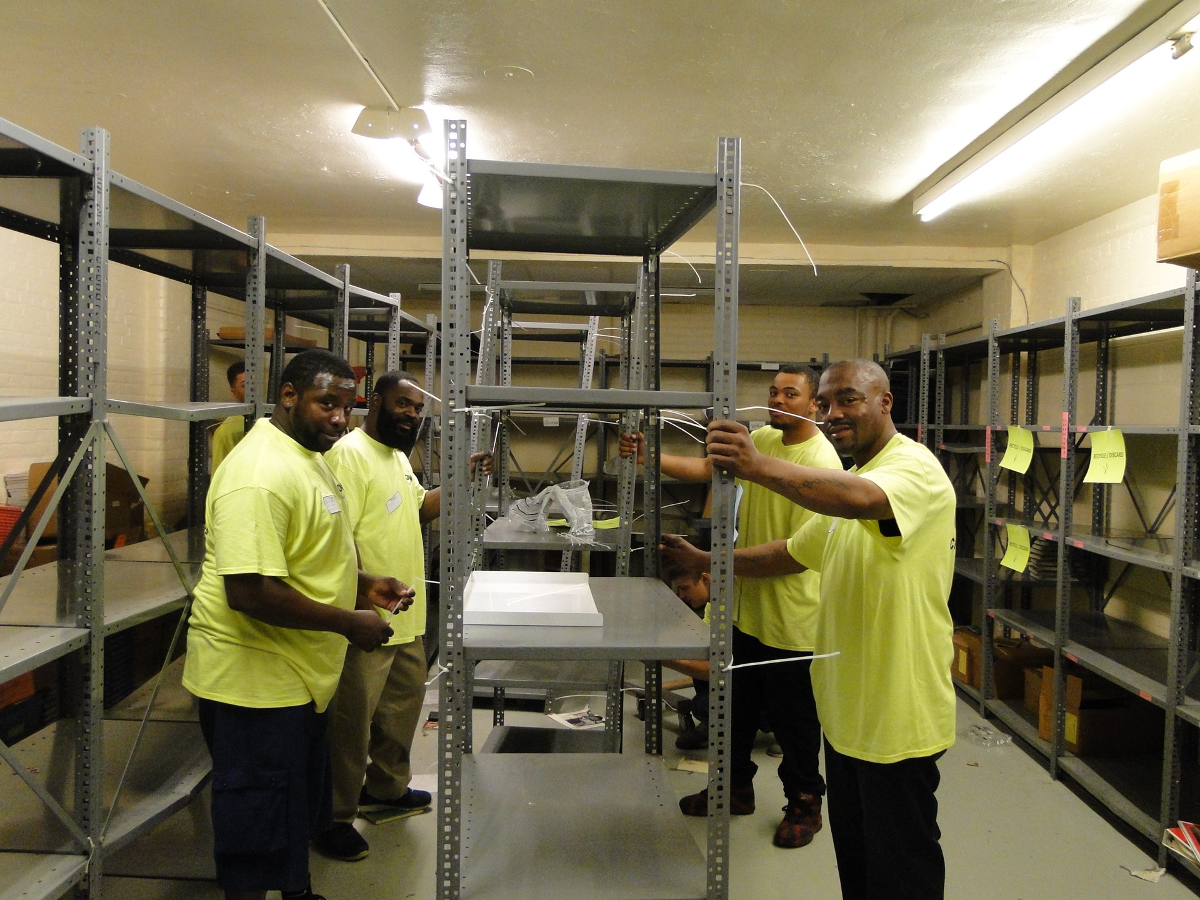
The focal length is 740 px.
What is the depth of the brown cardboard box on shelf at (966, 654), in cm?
436.3
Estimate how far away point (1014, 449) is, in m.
3.771
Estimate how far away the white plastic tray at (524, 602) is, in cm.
161.3
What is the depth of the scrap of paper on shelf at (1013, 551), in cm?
372.5
